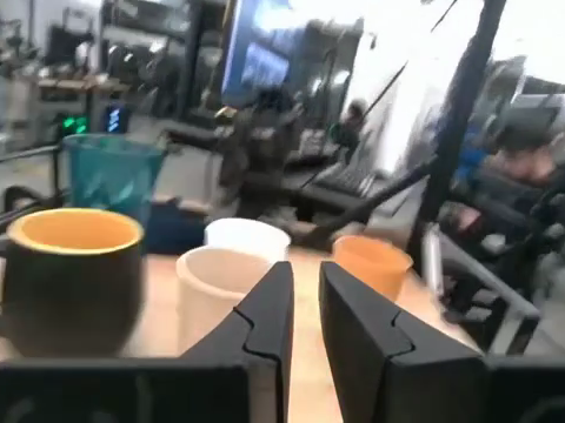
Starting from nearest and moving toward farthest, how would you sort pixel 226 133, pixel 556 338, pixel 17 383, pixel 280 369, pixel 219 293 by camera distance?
pixel 17 383 → pixel 280 369 → pixel 219 293 → pixel 226 133 → pixel 556 338

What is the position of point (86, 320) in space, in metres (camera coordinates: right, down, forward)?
(-0.135, 0.075, 0.256)

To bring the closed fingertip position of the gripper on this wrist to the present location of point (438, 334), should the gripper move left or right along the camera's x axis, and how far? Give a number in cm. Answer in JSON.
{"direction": "right", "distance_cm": 1.9}

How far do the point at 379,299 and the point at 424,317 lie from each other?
0.595 meters

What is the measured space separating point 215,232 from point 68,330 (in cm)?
16.9

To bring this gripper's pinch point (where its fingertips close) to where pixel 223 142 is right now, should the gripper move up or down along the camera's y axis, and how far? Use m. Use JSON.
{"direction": "up", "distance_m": 0.131}

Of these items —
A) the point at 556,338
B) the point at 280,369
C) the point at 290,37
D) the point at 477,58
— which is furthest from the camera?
the point at 556,338

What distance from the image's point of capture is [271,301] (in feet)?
0.257

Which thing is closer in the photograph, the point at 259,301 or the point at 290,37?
the point at 259,301

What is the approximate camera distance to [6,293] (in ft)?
0.823

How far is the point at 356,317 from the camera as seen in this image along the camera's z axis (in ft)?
0.237

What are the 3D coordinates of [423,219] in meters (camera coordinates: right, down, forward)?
(0.290, 0.016, 0.795)

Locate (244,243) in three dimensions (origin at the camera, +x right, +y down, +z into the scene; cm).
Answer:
(-3.9, 3.3, 38.6)

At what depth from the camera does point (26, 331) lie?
251mm

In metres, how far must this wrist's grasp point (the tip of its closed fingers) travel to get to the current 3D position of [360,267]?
0.268

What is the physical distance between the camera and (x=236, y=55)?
119.5 centimetres

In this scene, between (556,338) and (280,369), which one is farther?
(556,338)

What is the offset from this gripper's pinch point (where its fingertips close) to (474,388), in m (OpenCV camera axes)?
(0.012, -0.002, -0.071)

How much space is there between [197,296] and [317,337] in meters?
0.202

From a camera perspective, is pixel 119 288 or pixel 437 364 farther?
pixel 119 288

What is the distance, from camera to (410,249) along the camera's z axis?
0.812 m

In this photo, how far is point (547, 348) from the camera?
98.39 inches

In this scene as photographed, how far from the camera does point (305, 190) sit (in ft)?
3.538

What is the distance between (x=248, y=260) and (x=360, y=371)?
24.9 cm

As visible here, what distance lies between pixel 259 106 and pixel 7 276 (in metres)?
0.450

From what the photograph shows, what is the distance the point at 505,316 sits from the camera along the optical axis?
860 millimetres

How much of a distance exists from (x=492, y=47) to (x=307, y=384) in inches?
27.14
